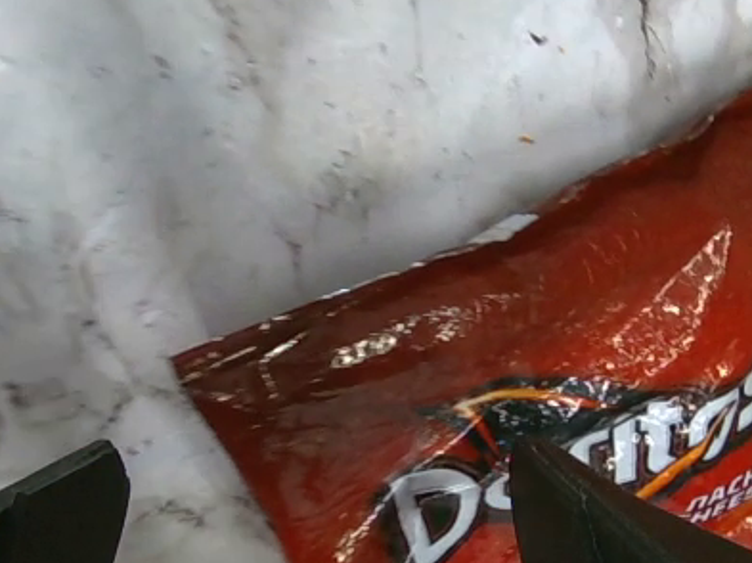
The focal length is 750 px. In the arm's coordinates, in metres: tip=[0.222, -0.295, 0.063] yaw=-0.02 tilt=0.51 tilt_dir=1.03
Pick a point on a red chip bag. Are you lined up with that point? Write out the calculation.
Red chip bag: pixel (624, 330)
Going straight down, the gripper lands at: (308, 438)
Error right in the picture ~ 0.080 m
Error up in the picture ~ 0.011 m
Picture right, in the arm's axes = (cos(yaw), sin(yaw)) = (cos(-0.02), sin(-0.02)) = (1.000, -0.020)
Picture up, in the arm's axes = (-sin(yaw), cos(yaw)) = (0.020, 1.000)
Move = error right * picture right + error up * picture up = 0.080 * (1.000, -0.020) + 0.011 * (0.020, 1.000) = (0.080, 0.009) m
Target = tip + move = (0.222, -0.295) + (0.080, 0.009) = (0.302, -0.286) m
Length of the move = sqrt(0.080**2 + 0.009**2) = 0.081 m
Lined up (within 0.02 m)? 0.081 >= 0.02, so no
